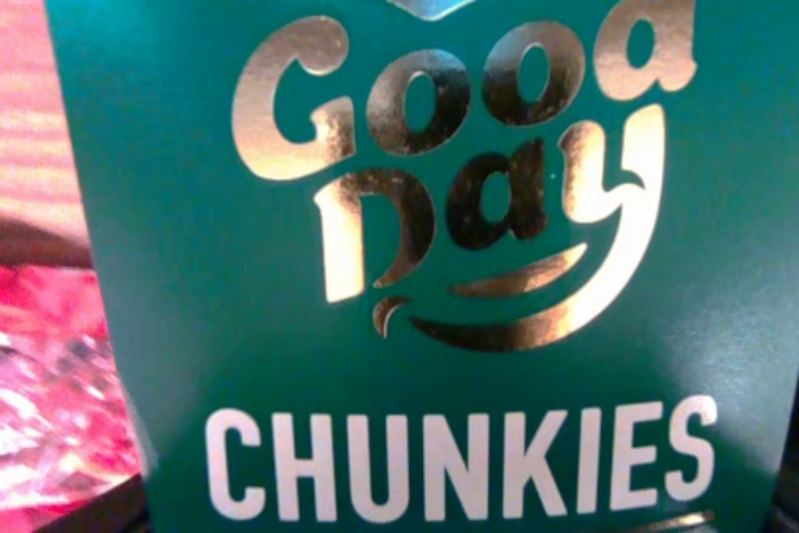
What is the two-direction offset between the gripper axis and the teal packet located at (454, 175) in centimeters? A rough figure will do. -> Translate 0 cm left and 6 cm up.
